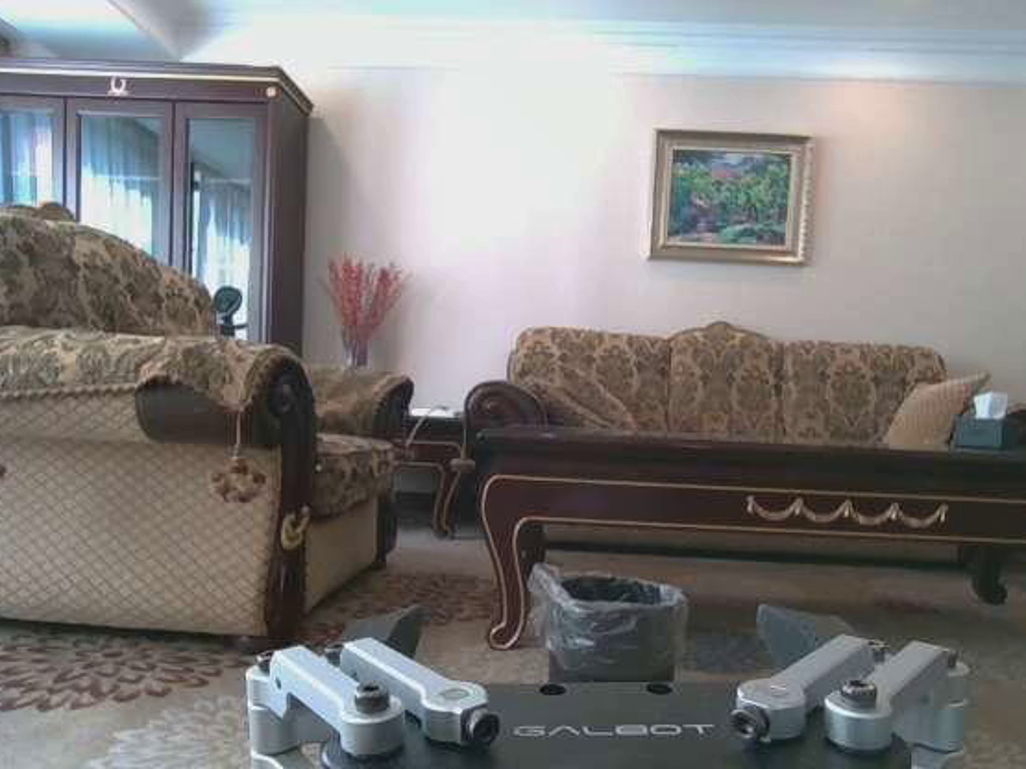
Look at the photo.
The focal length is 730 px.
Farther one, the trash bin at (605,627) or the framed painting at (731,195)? The framed painting sits farther back.
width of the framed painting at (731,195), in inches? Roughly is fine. Something like 30 in.
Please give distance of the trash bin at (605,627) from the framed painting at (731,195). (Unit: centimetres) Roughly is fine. I get 306 cm.
